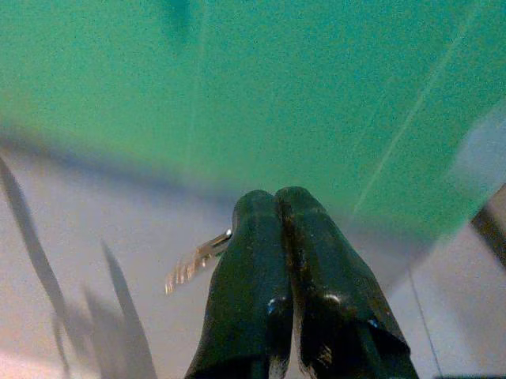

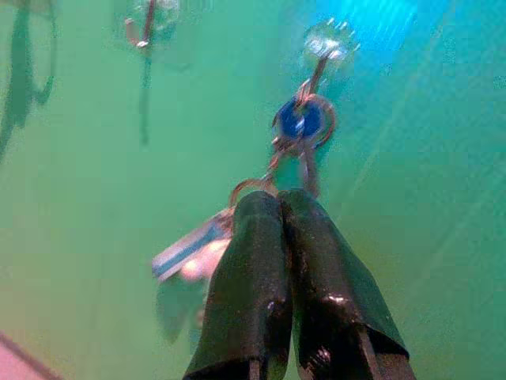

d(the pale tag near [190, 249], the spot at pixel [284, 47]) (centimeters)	11.6
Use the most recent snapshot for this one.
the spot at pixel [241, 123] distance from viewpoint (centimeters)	15.7
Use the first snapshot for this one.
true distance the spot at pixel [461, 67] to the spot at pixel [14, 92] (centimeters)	26.1
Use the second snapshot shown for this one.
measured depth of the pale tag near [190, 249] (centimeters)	18.1
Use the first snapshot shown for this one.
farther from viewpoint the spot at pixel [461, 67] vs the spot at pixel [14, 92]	spot at pixel [14, 92]
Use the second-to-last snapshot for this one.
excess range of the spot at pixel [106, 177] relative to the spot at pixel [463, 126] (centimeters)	7.7
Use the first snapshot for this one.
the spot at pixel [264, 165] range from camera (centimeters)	20.5
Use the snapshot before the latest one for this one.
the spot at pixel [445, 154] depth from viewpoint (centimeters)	17.9
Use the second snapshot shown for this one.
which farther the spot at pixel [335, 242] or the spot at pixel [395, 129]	spot at pixel [395, 129]
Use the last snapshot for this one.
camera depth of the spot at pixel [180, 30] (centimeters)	15.9
